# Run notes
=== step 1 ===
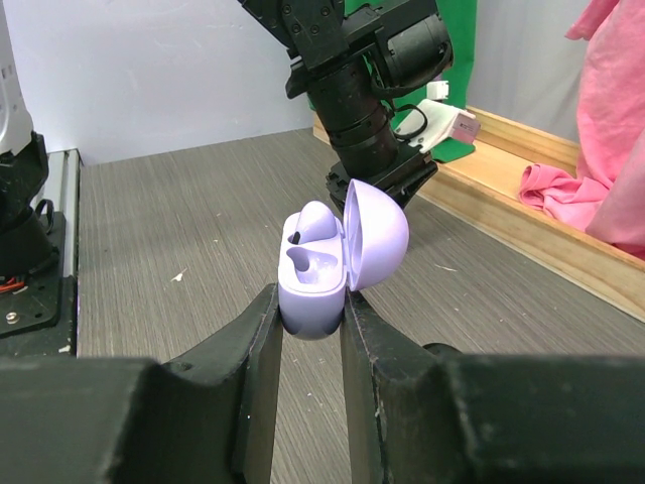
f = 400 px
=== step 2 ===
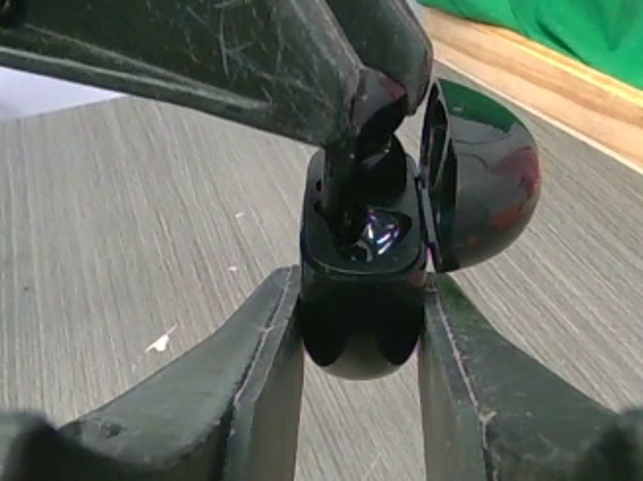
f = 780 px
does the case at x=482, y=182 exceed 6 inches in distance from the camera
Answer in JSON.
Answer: {"result": false}
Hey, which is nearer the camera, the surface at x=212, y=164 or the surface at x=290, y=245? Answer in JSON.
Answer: {"result": "surface at x=290, y=245"}
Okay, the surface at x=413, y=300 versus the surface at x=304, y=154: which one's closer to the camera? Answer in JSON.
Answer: {"result": "surface at x=413, y=300"}
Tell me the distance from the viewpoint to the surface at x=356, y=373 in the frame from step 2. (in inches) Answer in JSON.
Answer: {"result_in": 5.1}
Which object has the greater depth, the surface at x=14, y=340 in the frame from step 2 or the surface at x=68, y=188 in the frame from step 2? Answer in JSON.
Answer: {"result": "surface at x=68, y=188 in the frame from step 2"}
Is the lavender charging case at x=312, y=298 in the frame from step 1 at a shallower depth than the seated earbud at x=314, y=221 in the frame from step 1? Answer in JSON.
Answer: {"result": true}
